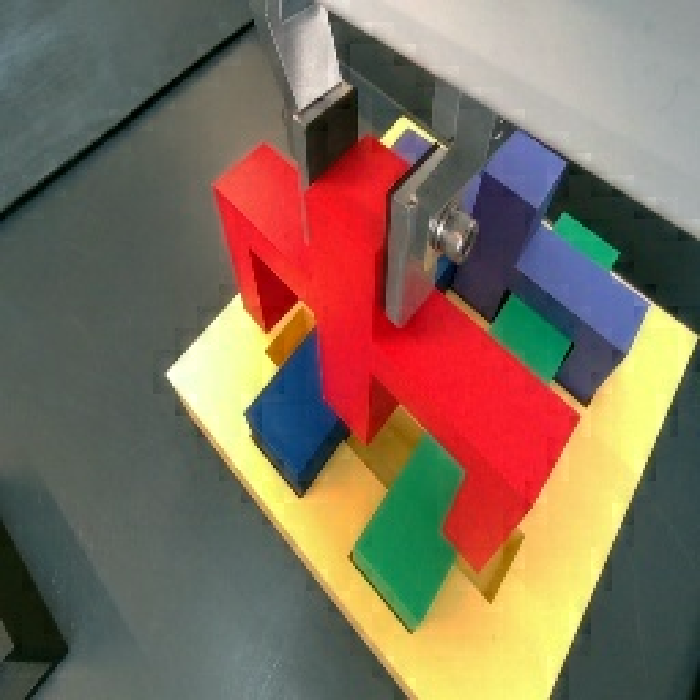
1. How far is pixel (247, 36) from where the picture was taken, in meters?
0.459 m
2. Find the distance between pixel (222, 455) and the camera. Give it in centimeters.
25.5 cm
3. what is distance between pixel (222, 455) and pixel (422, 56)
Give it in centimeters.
21.4 cm
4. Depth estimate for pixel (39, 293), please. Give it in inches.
13.2 in
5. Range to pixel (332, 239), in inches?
5.4 in
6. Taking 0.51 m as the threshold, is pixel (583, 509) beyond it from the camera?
No
